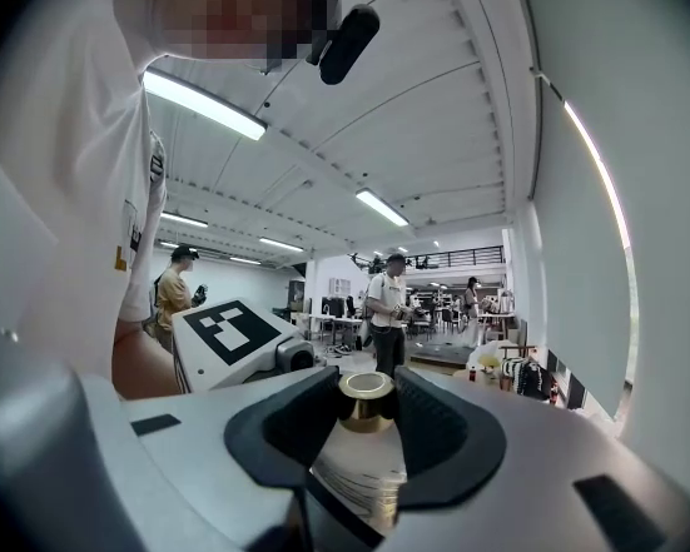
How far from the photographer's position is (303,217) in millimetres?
3813

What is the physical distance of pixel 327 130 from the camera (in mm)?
1674

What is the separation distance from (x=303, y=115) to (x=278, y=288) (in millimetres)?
4933

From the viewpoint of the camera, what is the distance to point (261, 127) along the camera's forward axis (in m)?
1.244

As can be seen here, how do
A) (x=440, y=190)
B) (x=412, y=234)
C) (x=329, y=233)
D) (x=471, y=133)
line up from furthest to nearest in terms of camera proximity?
1. (x=329, y=233)
2. (x=412, y=234)
3. (x=440, y=190)
4. (x=471, y=133)

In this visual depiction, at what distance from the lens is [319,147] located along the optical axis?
191.4 cm

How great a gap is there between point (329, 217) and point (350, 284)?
2.179m

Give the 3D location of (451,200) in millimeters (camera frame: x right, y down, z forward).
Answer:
(1711, -1235, 2669)

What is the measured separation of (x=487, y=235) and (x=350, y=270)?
4.047 metres

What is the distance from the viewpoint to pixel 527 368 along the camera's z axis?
931 mm

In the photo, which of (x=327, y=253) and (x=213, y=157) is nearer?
(x=213, y=157)

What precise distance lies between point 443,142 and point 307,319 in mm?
5184

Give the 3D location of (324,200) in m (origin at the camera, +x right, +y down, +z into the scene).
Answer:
(-0.357, -1.284, 3.129)

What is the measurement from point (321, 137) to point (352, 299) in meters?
4.153

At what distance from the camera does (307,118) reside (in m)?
1.519

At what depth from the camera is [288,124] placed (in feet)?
5.232

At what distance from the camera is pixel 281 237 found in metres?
4.921

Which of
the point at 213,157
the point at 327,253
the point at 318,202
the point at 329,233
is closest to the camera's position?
the point at 213,157

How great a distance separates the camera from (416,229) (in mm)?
3861

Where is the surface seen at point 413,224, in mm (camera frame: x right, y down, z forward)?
(1435, -1087, 3733)

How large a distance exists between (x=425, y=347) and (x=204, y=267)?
6.420 metres

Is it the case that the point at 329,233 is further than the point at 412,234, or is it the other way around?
the point at 329,233

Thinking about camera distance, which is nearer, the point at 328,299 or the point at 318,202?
the point at 318,202
